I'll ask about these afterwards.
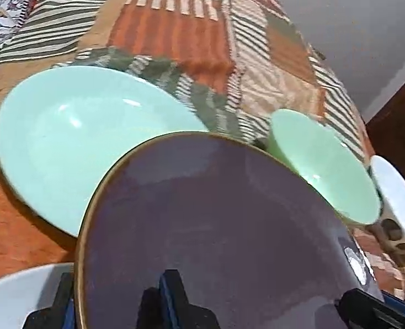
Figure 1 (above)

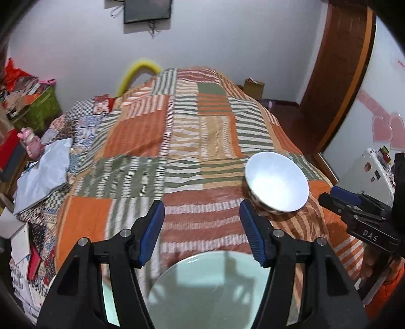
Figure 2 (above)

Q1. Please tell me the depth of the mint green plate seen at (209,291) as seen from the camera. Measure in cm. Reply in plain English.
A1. Relative to the camera, the mint green plate seen at (209,291) sits at a depth of 16.3 centimeters.

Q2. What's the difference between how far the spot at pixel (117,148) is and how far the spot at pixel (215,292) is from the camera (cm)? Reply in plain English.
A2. The spot at pixel (117,148) is farther from the camera than the spot at pixel (215,292) by 19.3 centimeters.

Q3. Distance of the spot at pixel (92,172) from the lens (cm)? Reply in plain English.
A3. The distance between the lens and the spot at pixel (92,172) is 30.1 centimeters.

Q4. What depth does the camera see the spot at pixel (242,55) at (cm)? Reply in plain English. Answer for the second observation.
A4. Relative to the camera, the spot at pixel (242,55) sits at a depth of 130.4 centimeters.

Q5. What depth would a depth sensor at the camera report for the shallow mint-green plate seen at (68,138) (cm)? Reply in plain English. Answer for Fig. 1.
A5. The camera is separated from the shallow mint-green plate seen at (68,138) by 23.9 centimeters.

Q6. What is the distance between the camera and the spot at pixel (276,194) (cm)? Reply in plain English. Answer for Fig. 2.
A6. The spot at pixel (276,194) lies at roughly 30.0 centimeters from the camera.

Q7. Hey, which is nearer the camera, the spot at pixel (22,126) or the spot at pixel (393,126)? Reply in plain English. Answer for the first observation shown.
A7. Comparing the spot at pixel (22,126) with the spot at pixel (393,126), the nearer to the camera is the spot at pixel (22,126).

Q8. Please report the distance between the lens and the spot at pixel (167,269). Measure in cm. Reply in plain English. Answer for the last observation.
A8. From where the picture was taken, the spot at pixel (167,269) is about 17.0 centimeters away.

